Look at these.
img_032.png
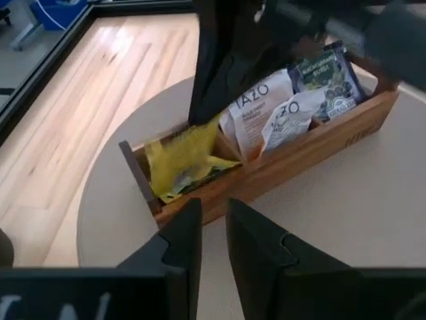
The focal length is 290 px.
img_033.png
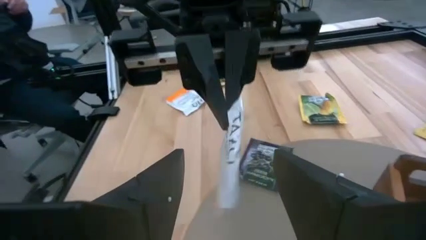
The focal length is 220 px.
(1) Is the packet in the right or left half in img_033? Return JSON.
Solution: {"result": "right"}
